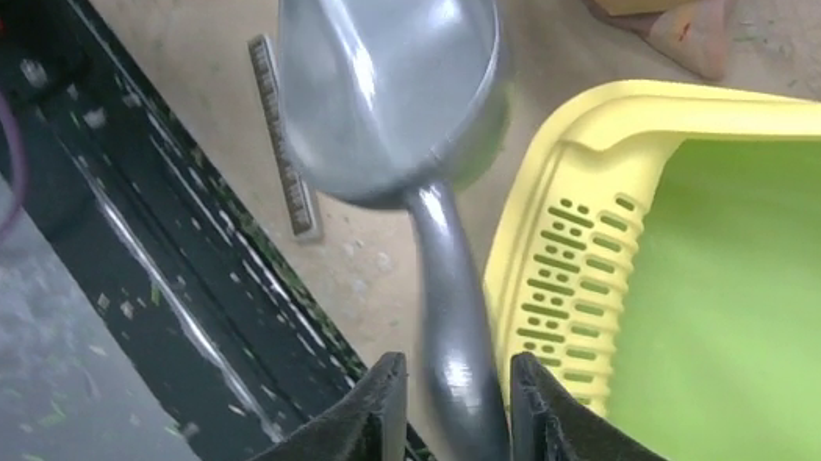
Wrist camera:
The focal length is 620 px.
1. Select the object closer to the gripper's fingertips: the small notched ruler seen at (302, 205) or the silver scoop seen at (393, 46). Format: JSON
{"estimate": "silver scoop"}
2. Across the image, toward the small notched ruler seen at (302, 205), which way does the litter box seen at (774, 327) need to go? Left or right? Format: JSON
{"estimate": "left"}
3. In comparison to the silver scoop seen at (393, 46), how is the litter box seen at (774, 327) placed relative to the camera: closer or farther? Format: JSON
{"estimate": "farther"}
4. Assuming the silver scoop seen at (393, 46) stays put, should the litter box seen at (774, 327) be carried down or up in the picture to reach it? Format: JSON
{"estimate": "up"}
